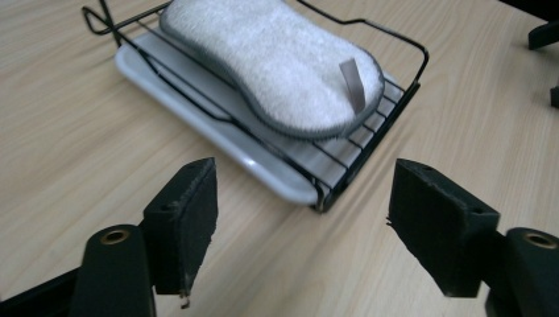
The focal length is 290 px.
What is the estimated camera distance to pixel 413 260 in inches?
6.91

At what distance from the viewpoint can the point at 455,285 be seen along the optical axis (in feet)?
0.236

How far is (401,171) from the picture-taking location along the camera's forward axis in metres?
0.094

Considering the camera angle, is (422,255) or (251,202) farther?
(251,202)

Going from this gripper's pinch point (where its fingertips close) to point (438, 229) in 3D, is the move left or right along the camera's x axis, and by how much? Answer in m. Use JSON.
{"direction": "right", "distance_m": 0.033}

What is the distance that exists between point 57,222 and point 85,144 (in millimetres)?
54

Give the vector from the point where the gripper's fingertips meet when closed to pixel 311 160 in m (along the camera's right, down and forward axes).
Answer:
(0.012, -0.006, 0.083)

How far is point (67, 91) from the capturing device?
21.1 cm

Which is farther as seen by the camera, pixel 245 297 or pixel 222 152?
pixel 222 152

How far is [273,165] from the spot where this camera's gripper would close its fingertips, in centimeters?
6.9

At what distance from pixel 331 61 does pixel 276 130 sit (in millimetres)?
61

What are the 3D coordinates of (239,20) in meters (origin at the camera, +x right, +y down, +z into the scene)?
(-0.028, -0.096, 0.198)

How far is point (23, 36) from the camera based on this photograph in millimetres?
236

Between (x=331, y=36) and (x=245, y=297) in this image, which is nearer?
(x=245, y=297)

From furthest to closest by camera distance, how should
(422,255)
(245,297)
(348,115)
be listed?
1. (348,115)
2. (245,297)
3. (422,255)

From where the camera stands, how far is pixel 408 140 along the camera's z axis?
230mm

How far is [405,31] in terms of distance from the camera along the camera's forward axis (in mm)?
318

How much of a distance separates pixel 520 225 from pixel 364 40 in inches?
8.33

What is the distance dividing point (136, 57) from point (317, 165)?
0.511 ft

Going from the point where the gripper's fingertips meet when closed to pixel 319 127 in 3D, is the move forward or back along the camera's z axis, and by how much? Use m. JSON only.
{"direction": "forward", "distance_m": 0.054}

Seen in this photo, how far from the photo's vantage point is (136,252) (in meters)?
0.060

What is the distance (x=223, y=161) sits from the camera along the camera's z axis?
0.642 feet

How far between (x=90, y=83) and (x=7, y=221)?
4.34 inches

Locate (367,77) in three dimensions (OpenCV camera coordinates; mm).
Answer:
(57, -53, 186)

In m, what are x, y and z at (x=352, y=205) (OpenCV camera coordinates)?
(0.049, 0.031, 0.191)

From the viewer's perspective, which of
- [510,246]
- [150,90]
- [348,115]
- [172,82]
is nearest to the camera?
[510,246]

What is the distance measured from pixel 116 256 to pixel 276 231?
0.400 ft
